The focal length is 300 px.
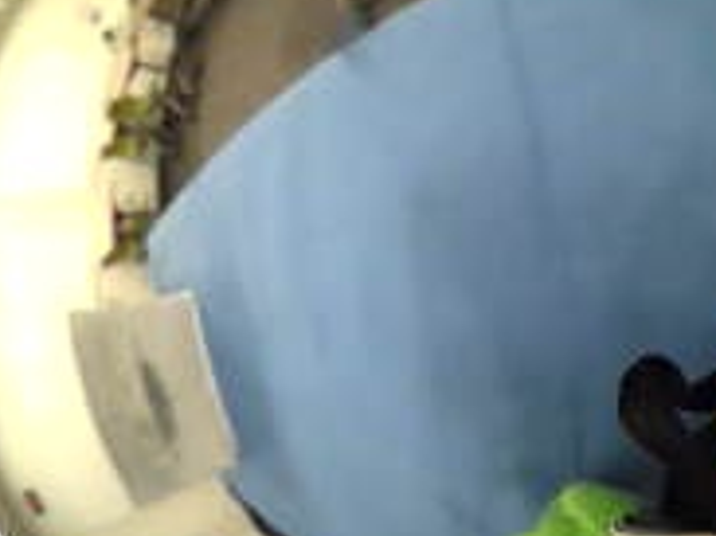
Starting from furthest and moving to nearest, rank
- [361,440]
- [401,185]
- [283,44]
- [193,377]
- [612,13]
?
[283,44]
[193,377]
[361,440]
[401,185]
[612,13]

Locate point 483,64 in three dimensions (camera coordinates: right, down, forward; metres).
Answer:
(0.049, -0.082, 0.099)

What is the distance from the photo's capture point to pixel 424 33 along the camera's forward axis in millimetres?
114

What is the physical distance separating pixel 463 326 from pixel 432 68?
115 millimetres

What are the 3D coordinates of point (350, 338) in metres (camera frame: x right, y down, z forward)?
(-0.005, 0.040, 0.172)

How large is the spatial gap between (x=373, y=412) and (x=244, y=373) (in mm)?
169

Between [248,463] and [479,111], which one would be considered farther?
[248,463]

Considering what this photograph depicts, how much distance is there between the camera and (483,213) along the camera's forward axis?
11.0 cm

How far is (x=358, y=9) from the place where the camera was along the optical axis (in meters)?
0.931

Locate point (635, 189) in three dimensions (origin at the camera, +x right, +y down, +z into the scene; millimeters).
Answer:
(88, -23, 70)

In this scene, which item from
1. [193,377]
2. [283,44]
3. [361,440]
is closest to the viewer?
[361,440]

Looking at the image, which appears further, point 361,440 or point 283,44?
point 283,44

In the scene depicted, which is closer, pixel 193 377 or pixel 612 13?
pixel 612 13

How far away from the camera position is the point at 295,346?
21.4 centimetres

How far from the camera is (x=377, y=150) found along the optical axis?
14.1 centimetres

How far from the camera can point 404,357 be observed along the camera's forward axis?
0.147 metres

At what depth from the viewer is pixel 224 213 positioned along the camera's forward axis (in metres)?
0.271

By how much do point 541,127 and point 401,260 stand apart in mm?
83

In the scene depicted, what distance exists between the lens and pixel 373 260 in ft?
0.499

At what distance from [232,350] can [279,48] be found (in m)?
1.675

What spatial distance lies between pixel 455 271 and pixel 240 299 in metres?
0.207

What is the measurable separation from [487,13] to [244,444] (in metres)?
0.442

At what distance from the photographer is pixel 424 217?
0.129 meters
